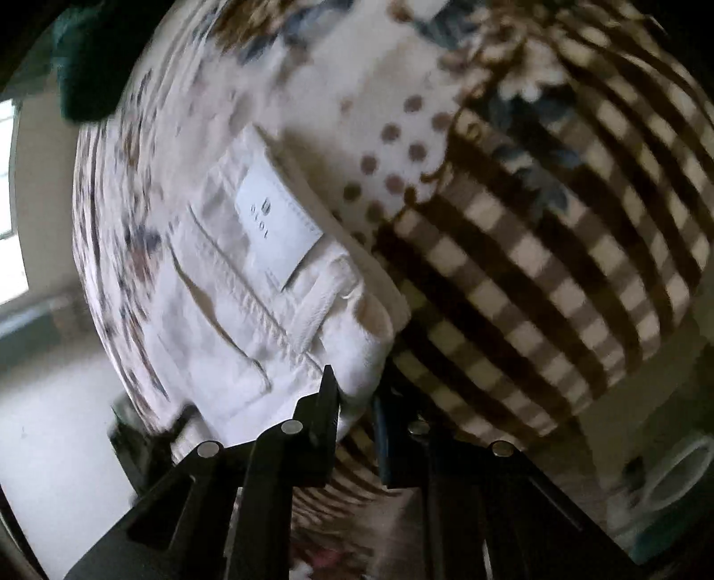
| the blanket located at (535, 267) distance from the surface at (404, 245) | 6.4cm |
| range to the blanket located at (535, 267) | 10.3cm |
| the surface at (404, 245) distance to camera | 13.1cm |
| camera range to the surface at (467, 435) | 14.0cm |
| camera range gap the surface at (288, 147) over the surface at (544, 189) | 5.3cm |
